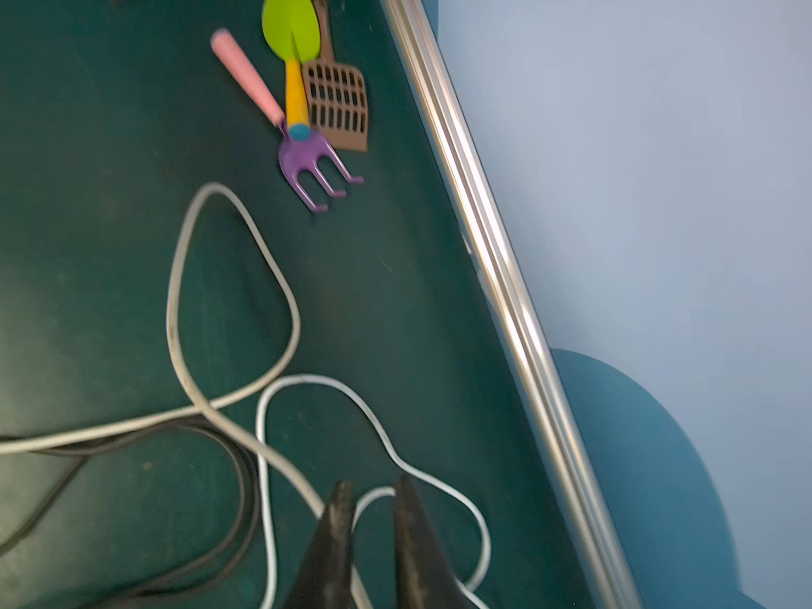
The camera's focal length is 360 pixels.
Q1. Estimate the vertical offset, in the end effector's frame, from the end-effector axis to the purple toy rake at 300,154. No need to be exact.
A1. Move 4 cm up.

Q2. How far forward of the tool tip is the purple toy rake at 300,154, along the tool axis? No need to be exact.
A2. Something like 38 cm.

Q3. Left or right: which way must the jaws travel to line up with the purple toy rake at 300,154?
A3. I'd say left.

